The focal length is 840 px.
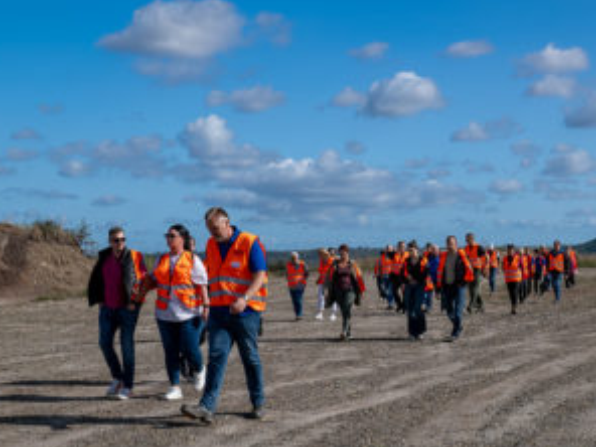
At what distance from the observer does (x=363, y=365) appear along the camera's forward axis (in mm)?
13438

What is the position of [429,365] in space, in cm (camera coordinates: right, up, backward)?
(211, -227, -1313)

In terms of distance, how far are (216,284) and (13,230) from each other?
3219 centimetres

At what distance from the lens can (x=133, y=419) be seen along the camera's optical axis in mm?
9391

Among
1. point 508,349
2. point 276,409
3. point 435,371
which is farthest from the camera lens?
point 508,349

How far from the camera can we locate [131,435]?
8570 millimetres

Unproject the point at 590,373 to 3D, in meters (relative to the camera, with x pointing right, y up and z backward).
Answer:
(4.20, -2.16, -11.68)

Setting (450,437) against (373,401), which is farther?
(373,401)

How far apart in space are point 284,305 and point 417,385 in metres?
17.6

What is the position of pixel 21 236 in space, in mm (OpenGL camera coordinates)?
(-12535, -683, -38873)

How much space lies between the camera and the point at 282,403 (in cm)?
1018

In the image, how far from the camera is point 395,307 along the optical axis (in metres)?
26.2

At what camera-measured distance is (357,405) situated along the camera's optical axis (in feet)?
32.5

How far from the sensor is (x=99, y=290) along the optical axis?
10527 millimetres

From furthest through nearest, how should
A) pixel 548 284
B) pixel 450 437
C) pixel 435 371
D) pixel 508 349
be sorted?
pixel 548 284 > pixel 508 349 > pixel 435 371 > pixel 450 437

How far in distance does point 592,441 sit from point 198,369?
504cm

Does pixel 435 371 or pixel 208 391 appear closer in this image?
pixel 208 391

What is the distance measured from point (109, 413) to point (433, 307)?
65.2 ft

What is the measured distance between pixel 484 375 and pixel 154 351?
22.3 ft

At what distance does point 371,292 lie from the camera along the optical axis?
3715 cm

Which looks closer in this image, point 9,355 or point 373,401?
point 373,401

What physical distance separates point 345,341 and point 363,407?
732 cm

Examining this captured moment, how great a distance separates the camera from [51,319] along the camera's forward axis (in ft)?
83.1
